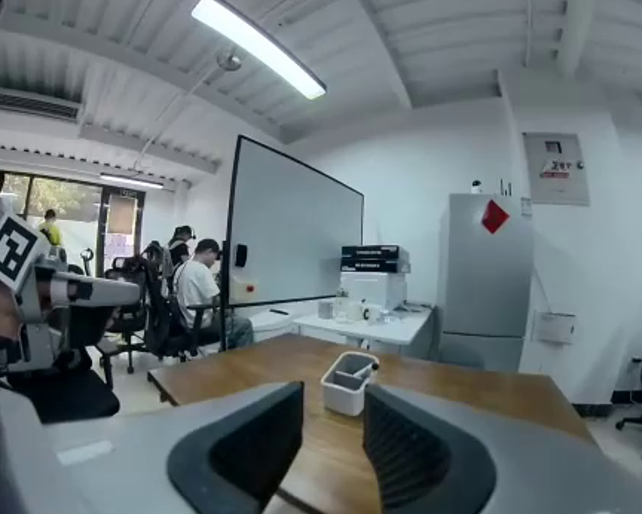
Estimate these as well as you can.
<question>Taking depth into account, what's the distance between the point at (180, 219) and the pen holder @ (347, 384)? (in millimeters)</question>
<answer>5125 millimeters.</answer>
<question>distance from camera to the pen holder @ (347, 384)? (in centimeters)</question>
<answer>44.7 centimeters.</answer>
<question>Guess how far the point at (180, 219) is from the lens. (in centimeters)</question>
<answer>440.3 centimeters.</answer>
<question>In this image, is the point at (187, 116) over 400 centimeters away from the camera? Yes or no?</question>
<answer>No.</answer>
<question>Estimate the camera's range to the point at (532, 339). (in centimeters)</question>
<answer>113.6 centimeters.</answer>
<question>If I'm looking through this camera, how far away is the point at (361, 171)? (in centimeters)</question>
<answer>231.5 centimeters.</answer>
